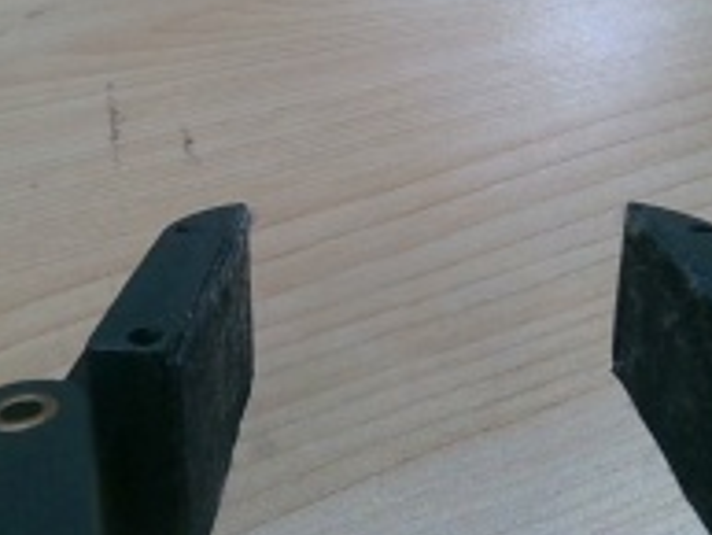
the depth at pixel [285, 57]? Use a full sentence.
Measured from the camera, pixel [285, 57] is 26.0 cm away.
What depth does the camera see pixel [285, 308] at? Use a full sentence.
Pixel [285, 308] appears at a camera distance of 19.6 cm.
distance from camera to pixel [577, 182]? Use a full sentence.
The range from the camera to pixel [577, 182] is 21.5 cm.
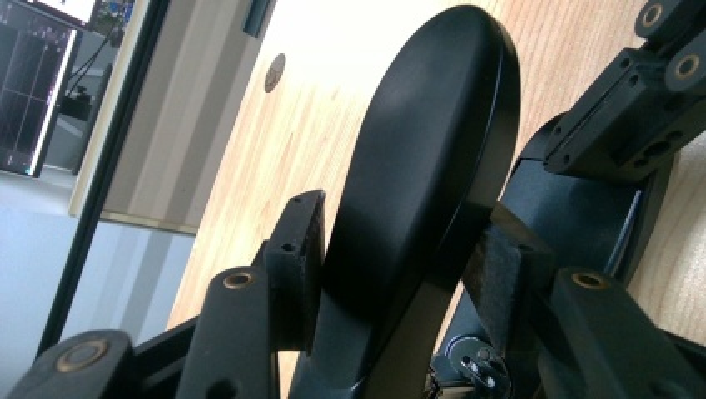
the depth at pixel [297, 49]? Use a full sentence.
Measured from the camera, pixel [297, 49] is 39.2 cm away.
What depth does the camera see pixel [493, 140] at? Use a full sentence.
Pixel [493, 140] appears at a camera distance of 6.7 cm.
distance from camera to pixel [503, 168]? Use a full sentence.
The range from the camera to pixel [503, 168] is 7.2 cm.
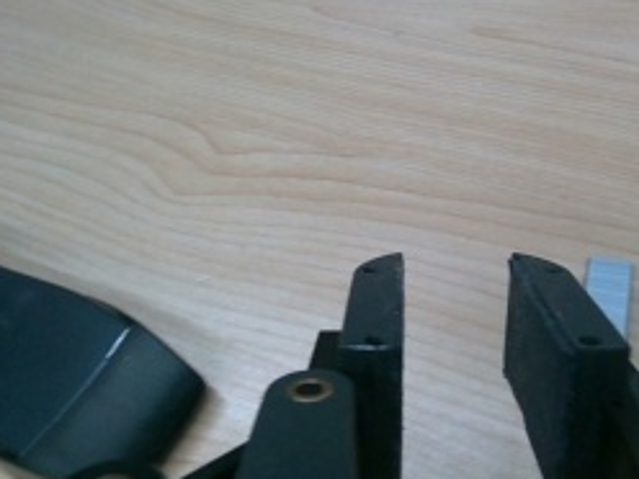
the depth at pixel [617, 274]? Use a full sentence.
Measured from the camera, pixel [617, 274] is 14.7 cm away.
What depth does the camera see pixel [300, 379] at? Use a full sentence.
Pixel [300, 379] appears at a camera distance of 7.3 cm.
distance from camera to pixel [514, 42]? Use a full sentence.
The range from the camera to pixel [514, 42] is 24.2 cm.
